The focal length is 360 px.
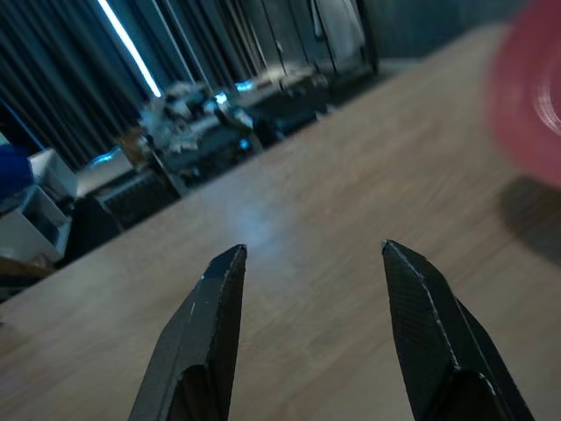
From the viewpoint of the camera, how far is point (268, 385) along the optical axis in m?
0.229

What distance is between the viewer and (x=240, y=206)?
1.448ft

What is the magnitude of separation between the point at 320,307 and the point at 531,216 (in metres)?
0.167

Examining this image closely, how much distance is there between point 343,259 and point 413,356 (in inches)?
8.57

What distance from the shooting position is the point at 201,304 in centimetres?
7.8

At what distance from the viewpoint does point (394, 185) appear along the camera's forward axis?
0.363m

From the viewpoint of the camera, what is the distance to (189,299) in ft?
0.264

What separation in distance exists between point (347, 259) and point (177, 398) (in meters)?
0.247

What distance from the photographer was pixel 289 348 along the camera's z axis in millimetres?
246

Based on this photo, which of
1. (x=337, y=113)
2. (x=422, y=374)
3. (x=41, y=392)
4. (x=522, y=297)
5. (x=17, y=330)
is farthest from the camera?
(x=337, y=113)

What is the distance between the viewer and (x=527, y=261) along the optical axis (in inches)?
9.14

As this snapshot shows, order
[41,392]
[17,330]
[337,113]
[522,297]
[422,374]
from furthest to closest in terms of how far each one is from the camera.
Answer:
1. [337,113]
2. [17,330]
3. [41,392]
4. [522,297]
5. [422,374]

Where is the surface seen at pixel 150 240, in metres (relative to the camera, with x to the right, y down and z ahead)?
(-0.165, 0.038, 0.444)

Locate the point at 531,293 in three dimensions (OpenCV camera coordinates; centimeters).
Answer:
(14.6, 4.9, 21.4)

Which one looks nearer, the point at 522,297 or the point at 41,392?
the point at 522,297

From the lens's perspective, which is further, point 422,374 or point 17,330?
point 17,330

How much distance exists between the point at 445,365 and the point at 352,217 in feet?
0.913

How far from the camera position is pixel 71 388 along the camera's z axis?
29.0 cm

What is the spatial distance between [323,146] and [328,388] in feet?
1.117

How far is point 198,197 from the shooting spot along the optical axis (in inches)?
19.52

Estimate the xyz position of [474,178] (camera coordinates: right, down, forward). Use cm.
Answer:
(16.9, -2.8, 32.1)

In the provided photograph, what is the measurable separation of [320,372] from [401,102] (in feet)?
1.391

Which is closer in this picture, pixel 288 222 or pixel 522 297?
pixel 522 297
